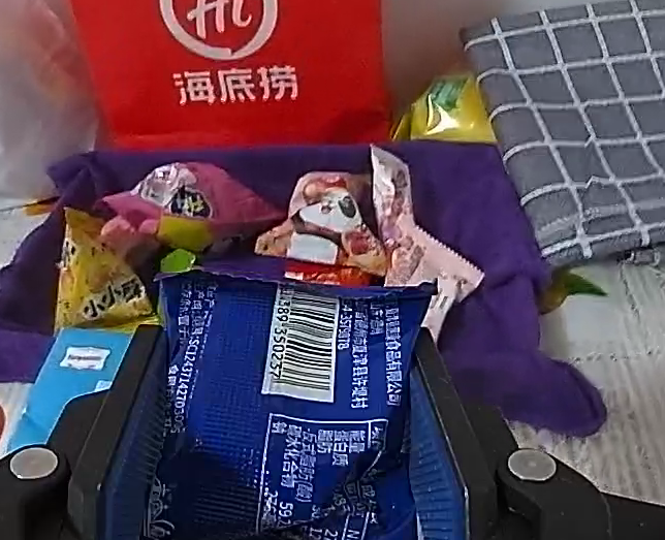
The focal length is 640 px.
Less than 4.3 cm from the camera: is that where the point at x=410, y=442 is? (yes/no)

no

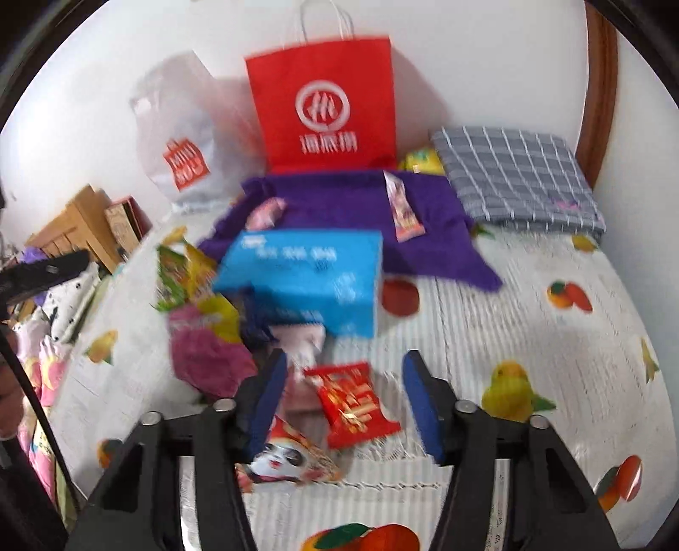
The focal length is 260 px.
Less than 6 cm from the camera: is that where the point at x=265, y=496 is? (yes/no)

no

